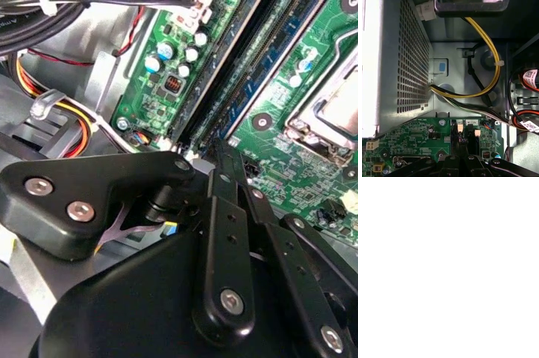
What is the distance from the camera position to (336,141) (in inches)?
6.89

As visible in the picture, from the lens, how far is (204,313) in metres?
0.06

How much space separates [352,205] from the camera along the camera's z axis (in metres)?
0.19

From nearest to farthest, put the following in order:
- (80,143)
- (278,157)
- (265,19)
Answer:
(265,19)
(80,143)
(278,157)

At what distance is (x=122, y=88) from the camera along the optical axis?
181mm

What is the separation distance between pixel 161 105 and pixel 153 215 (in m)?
0.08

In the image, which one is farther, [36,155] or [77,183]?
[36,155]

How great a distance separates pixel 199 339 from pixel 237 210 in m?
0.05

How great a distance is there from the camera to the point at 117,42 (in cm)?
17.1

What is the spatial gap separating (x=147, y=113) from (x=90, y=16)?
6.0 cm

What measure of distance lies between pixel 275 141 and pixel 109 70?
0.11 m

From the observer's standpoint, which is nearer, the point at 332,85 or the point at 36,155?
the point at 36,155

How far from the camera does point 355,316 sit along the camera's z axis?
0.09 meters

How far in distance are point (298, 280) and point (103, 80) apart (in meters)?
0.15

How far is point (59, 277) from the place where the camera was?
0.07 metres

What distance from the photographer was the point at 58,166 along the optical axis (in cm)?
9.0

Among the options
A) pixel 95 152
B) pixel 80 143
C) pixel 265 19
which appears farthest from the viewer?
pixel 95 152

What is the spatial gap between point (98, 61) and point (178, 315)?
5.88 inches

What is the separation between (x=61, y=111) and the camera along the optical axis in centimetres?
16.7

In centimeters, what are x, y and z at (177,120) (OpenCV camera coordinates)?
(-0.1, -3.4, 17.4)

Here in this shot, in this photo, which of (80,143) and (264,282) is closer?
(264,282)

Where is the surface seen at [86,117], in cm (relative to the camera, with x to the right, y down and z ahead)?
(-5.1, -3.4, 16.5)

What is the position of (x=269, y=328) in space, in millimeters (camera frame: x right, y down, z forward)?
(22, 37, 71)
